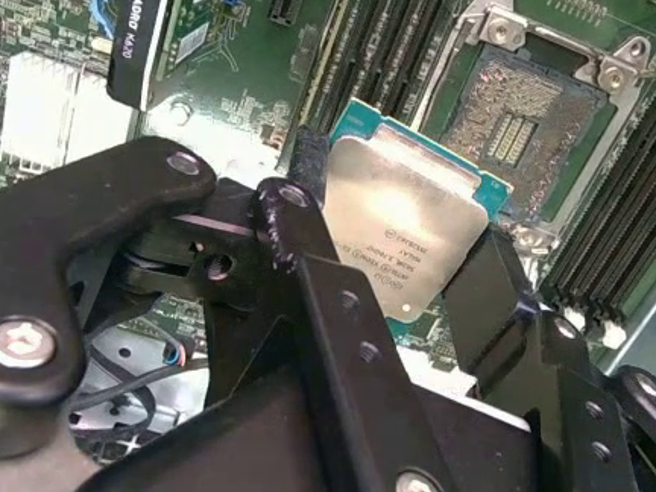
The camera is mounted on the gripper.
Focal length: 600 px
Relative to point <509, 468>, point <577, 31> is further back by 13.0 centimeters.
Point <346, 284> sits 8.9 centimeters from the camera.
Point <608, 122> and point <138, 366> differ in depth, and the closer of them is point <608, 122>.
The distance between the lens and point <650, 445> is 10.3 centimeters.
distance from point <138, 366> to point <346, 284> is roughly 24.2 centimeters
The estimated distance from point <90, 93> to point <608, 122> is 19.5 centimeters.
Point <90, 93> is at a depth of 22.1 centimeters.
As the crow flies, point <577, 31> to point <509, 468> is 18.1 centimeters.
